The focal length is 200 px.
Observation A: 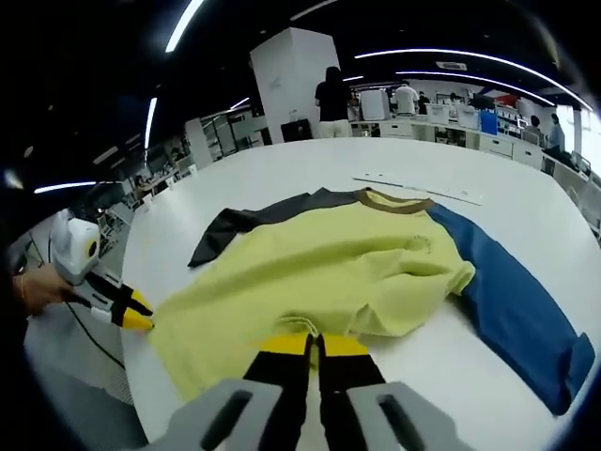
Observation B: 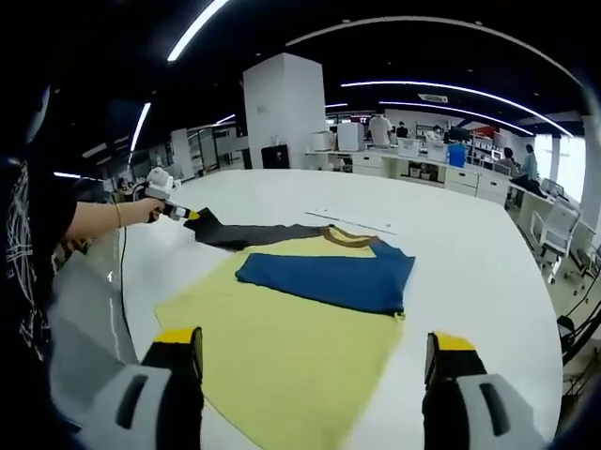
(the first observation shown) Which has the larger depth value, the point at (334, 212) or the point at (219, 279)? The point at (334, 212).
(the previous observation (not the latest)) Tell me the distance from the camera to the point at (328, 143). 95.0 centimeters.
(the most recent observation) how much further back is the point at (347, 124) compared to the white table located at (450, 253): 181.8 centimeters.
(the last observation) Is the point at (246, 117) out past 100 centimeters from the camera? Yes.
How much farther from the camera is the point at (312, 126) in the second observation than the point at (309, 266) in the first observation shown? 264.4 centimeters.
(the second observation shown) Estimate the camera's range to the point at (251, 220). 59.7 centimeters.
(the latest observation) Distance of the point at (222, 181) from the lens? 129.4 centimeters.
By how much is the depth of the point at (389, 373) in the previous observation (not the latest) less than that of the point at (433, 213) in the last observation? 43.4 centimeters.
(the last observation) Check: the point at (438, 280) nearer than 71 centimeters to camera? Yes.
